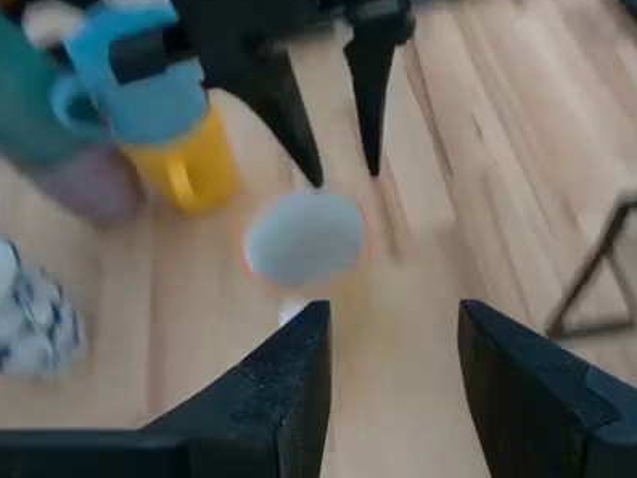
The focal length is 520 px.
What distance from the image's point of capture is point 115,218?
0.494 meters

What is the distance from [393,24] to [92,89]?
25.1 centimetres

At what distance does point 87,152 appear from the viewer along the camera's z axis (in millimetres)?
424

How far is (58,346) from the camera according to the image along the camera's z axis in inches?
16.23

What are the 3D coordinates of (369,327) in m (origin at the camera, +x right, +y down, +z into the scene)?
(0.041, 0.070, 0.411)

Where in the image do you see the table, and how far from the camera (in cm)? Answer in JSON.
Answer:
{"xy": [388, 332], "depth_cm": 40.5}

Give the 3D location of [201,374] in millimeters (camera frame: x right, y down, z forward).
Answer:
(-91, 106, 416)

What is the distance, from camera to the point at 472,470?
1.130 ft

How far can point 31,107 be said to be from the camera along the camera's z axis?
0.371m

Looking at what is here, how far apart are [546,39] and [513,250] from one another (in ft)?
0.886

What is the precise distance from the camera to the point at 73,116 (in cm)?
38.4

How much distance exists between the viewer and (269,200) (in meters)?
0.494

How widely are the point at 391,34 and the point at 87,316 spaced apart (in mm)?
369

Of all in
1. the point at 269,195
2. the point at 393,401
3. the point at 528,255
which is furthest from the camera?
the point at 269,195

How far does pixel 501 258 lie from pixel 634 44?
299 mm

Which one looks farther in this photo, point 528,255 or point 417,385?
point 528,255

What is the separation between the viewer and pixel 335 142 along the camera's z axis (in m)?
0.519

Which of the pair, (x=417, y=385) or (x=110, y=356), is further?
(x=110, y=356)
